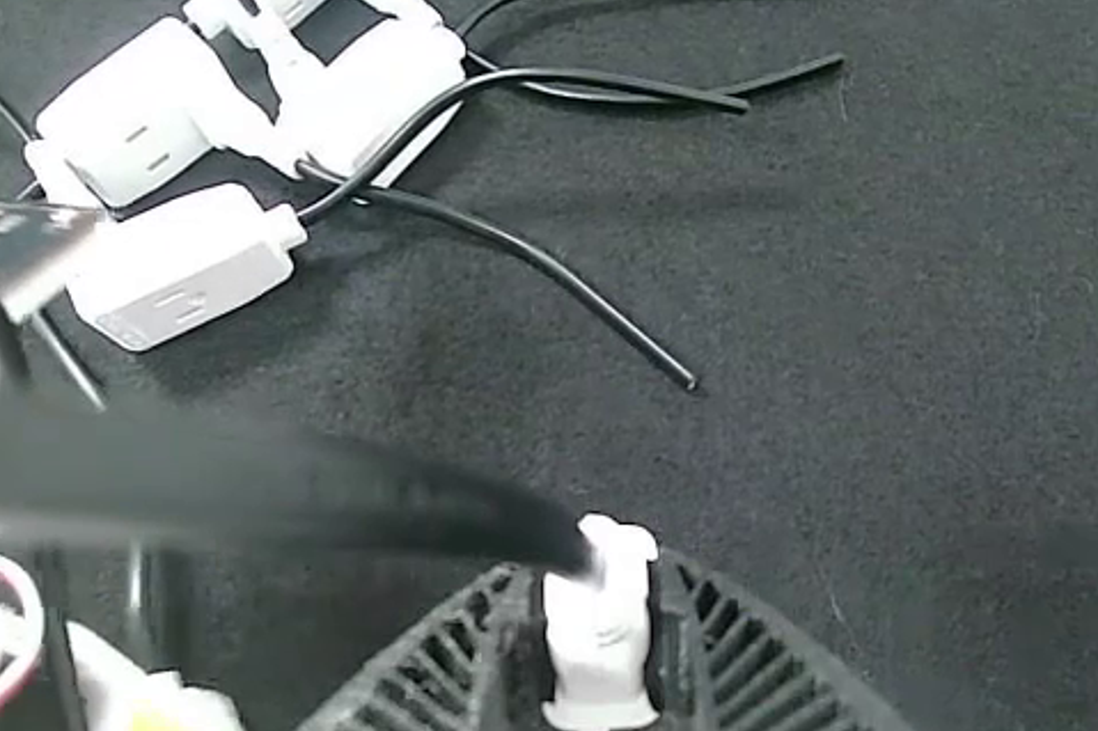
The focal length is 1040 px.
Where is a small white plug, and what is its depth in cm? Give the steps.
Position in the image: (599, 626)
Edges: (549, 627), (649, 627)
Apparent span = 649 − 549 = 100 px
Real span ≈ 1.2 cm
Depth = focal length × real span ÷ apparent span = 1040 × 1.2 ÷ 100 = 12.5 cm
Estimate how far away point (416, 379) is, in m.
0.269
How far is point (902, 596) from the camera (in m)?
0.238
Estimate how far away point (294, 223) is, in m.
0.268
